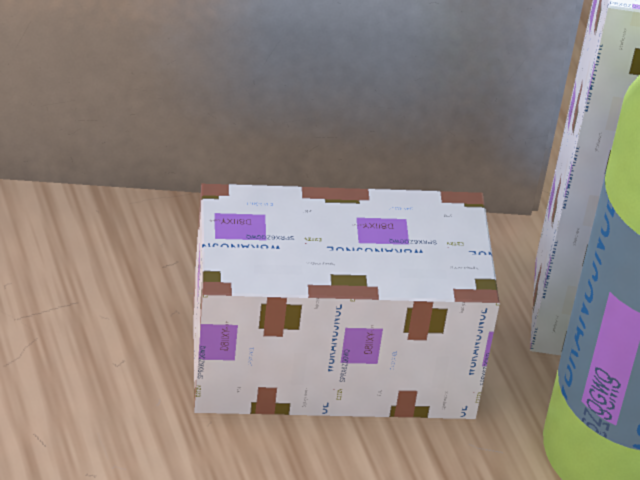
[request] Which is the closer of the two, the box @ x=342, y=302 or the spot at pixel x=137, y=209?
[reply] the box @ x=342, y=302
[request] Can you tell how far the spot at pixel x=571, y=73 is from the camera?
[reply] 43.8 inches
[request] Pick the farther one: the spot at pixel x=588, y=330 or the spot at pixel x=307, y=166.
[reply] the spot at pixel x=307, y=166
